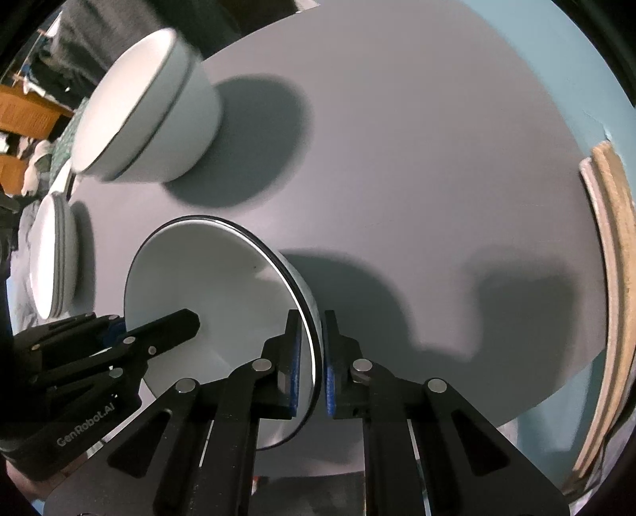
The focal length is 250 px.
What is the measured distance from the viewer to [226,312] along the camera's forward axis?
145 millimetres

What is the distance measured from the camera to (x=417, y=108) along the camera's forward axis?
126mm

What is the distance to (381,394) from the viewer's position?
6.3 centimetres

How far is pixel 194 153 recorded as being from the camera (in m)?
0.150

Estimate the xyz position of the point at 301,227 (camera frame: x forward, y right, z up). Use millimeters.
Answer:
(146, -5, 19)

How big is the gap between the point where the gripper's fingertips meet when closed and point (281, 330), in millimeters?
22

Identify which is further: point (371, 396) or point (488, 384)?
point (488, 384)

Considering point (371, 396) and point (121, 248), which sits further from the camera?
point (121, 248)

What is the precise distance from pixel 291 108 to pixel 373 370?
0.163 metres

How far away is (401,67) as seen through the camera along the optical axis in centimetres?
12.6

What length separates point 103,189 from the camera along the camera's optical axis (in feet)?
0.678

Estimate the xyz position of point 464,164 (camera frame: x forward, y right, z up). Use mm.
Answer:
(120, 93, 58)

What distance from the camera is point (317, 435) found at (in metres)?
0.145

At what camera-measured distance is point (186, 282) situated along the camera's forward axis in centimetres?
13.2

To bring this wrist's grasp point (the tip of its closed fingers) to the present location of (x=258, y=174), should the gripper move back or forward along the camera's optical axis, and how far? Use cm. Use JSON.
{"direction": "forward", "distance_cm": 2.4}

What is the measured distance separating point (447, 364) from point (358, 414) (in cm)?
9.3

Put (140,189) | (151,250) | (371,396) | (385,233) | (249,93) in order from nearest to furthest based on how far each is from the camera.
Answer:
1. (371,396)
2. (151,250)
3. (385,233)
4. (249,93)
5. (140,189)

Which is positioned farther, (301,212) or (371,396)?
(301,212)

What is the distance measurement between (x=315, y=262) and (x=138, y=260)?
10.0 cm

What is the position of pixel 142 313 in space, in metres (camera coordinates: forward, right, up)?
(0.115, -0.096, -0.031)

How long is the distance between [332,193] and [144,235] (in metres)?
0.166

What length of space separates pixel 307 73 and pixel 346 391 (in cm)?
19.3

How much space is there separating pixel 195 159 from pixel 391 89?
5.77 inches

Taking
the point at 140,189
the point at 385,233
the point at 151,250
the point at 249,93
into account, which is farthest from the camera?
the point at 140,189

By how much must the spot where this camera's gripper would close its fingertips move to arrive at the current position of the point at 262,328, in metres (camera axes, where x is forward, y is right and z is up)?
(0.014, -0.030, -0.005)

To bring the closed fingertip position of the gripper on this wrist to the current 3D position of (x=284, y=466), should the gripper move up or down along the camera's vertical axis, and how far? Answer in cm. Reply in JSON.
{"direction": "down", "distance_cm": 13.8}

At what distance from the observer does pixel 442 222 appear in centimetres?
12.6
